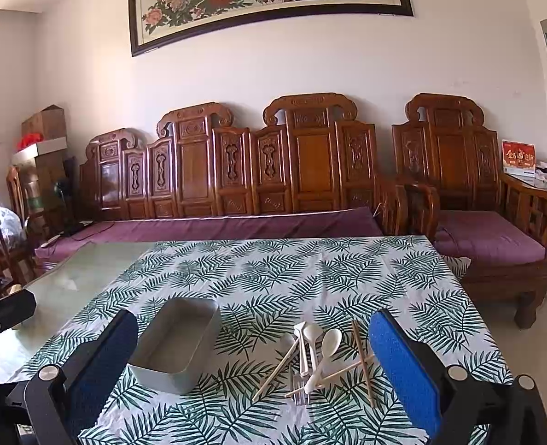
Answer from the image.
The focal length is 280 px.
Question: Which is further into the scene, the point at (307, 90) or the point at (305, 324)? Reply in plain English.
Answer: Of the two, the point at (307, 90) and the point at (305, 324), the farther is the point at (307, 90).

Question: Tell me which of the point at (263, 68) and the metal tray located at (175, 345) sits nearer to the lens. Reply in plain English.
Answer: Weighing the point at (263, 68) against the metal tray located at (175, 345) for camera distance, the nearer is the metal tray located at (175, 345).

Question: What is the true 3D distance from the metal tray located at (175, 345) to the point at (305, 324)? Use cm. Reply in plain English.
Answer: Going straight from the metal tray located at (175, 345) to the point at (305, 324) covers 25.3 cm.

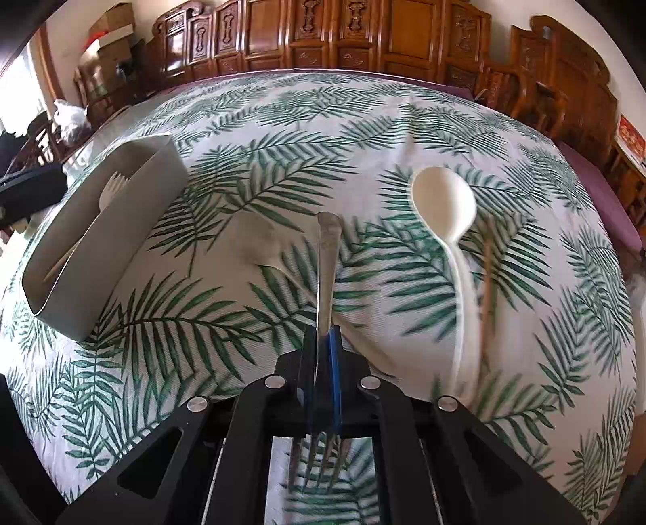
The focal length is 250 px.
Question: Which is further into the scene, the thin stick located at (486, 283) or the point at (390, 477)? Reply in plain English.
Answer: Of the two, the thin stick located at (486, 283) and the point at (390, 477), the farther is the thin stick located at (486, 283).

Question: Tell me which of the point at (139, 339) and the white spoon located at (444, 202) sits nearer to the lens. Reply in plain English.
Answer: Weighing the point at (139, 339) against the white spoon located at (444, 202) for camera distance, the nearer is the point at (139, 339).

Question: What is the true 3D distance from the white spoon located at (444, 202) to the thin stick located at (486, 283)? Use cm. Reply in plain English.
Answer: Going straight from the white spoon located at (444, 202) to the thin stick located at (486, 283) covers 6.7 cm.

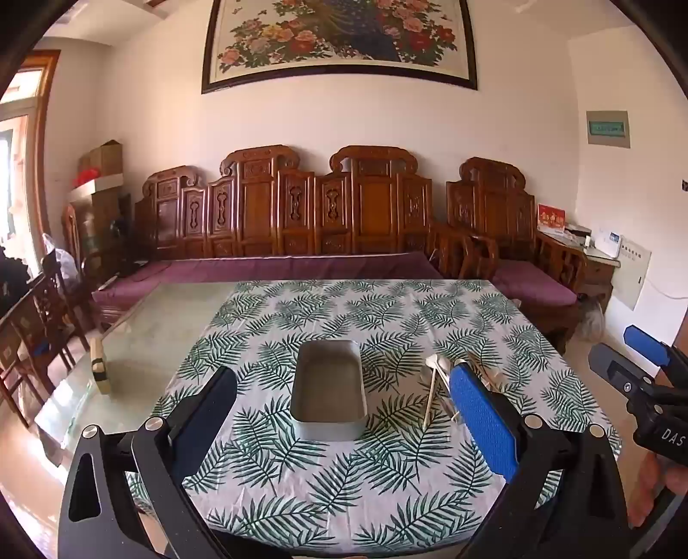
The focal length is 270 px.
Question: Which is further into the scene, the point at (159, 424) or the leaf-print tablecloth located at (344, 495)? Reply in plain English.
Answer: Of the two, the point at (159, 424) and the leaf-print tablecloth located at (344, 495), the farther is the leaf-print tablecloth located at (344, 495).

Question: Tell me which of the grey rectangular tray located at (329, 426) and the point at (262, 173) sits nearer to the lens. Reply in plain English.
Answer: Weighing the grey rectangular tray located at (329, 426) against the point at (262, 173) for camera distance, the nearer is the grey rectangular tray located at (329, 426).

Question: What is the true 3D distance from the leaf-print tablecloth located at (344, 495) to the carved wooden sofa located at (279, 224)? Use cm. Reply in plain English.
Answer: Going straight from the leaf-print tablecloth located at (344, 495) to the carved wooden sofa located at (279, 224) covers 144.0 cm.

